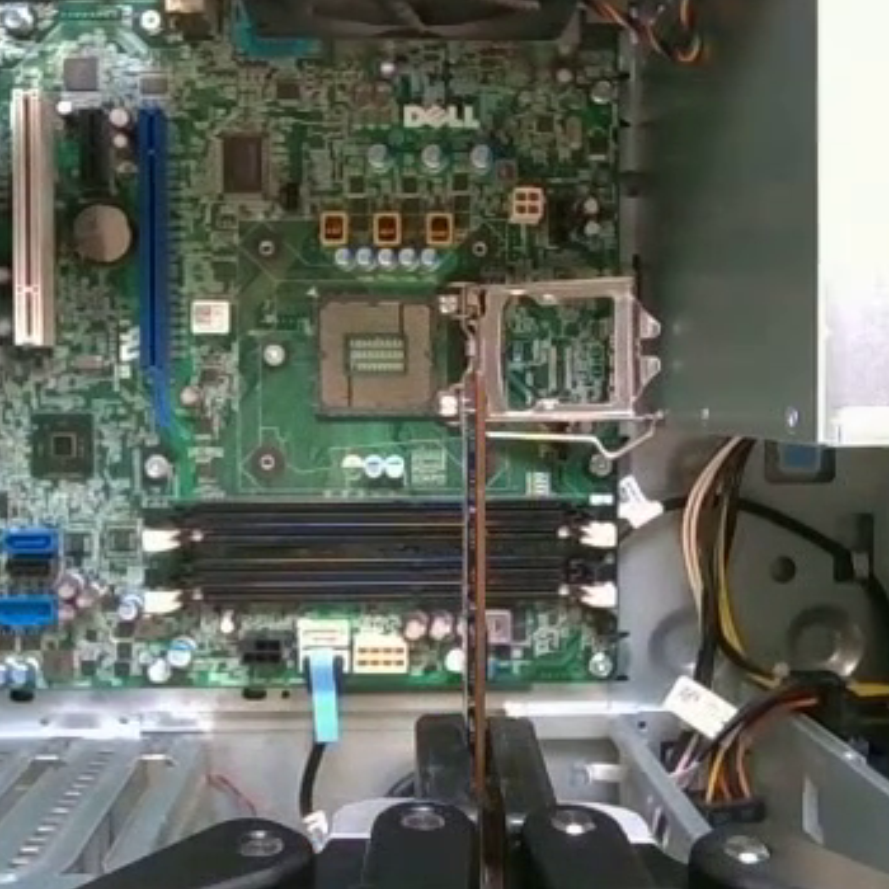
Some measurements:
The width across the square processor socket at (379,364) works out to 0.040 meters.
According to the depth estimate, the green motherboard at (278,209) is 0.350 meters from the camera.
